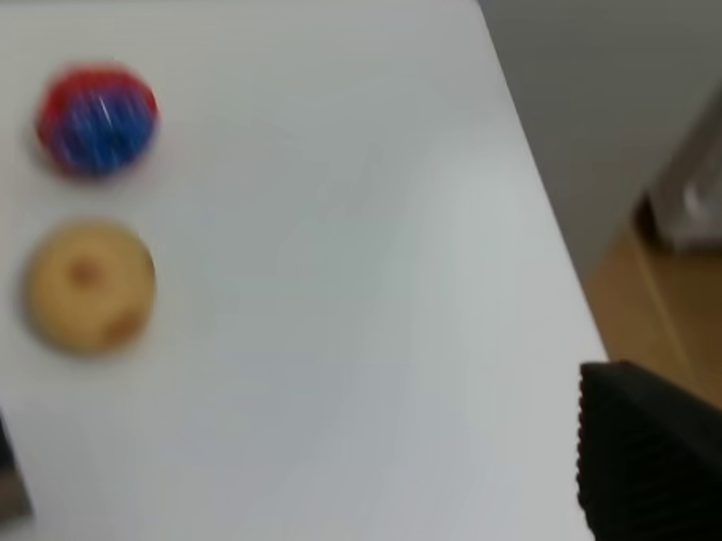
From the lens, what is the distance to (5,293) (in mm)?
468

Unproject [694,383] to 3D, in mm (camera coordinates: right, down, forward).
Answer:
(457, 155, 1355)

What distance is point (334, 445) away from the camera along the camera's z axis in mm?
453

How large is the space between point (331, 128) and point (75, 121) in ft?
0.491

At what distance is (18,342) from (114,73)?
0.523 ft

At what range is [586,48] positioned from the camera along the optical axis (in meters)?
0.754

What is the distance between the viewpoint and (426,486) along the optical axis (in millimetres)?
449

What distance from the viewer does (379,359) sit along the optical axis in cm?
48.2

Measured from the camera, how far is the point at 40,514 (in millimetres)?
412

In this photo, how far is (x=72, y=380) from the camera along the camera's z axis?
44.9 cm

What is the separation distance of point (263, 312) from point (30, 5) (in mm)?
259

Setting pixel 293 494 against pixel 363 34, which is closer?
pixel 293 494

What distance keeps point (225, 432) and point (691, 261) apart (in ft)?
3.831

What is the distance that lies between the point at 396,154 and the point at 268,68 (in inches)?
3.87

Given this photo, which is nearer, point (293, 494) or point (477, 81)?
point (293, 494)

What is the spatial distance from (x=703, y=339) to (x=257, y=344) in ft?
3.507

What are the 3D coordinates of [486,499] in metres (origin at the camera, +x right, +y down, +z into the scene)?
(0.058, 0.106, 0.451)

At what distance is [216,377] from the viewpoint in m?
0.462

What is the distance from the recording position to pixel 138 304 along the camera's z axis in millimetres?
443

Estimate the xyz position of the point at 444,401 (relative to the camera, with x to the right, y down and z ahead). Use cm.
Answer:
(4.1, 6.4, 47.5)
